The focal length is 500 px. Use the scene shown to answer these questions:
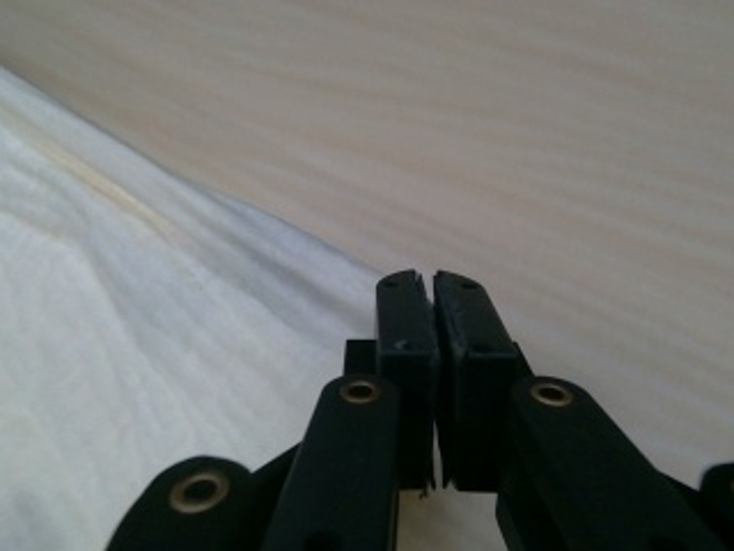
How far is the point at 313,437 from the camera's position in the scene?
6.2 centimetres

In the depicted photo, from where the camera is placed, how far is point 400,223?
0.179 m

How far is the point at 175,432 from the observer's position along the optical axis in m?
0.143

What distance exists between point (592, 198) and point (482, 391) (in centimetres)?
13.2

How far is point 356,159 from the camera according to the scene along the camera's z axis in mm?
200

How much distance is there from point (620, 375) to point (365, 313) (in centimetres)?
7.7

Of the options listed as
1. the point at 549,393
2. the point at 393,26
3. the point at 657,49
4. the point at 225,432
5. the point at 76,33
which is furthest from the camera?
the point at 76,33

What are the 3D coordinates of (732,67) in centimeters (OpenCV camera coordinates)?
(15.9, -9.0, 21.2)

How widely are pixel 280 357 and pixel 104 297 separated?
69 millimetres

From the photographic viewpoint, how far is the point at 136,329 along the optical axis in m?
0.164

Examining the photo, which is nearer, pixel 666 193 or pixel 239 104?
pixel 666 193

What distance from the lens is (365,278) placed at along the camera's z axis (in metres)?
0.167

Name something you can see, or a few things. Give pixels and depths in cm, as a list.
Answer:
- cloth (63, 345): 16.3 cm

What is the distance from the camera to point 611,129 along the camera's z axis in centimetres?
19.7

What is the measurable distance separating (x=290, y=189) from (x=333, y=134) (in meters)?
0.034

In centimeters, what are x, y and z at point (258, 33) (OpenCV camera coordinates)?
(-5.7, -12.6, 26.0)

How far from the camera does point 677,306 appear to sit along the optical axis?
15.1 cm

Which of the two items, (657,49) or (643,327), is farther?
(657,49)
